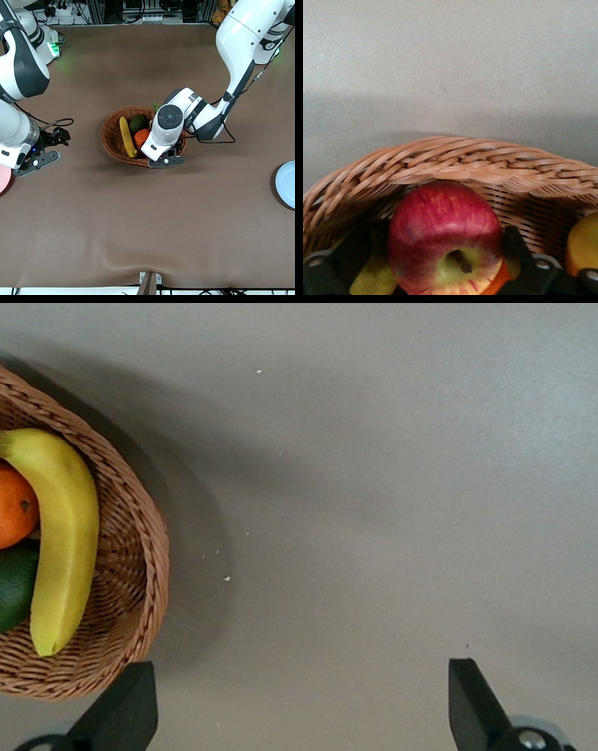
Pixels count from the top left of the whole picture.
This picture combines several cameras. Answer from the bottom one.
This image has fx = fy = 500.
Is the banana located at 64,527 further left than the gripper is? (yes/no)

yes

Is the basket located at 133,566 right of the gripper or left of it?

left

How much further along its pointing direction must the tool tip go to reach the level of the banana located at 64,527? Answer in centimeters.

around 22.5 centimeters

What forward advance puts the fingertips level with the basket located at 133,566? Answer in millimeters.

around 262 millimeters

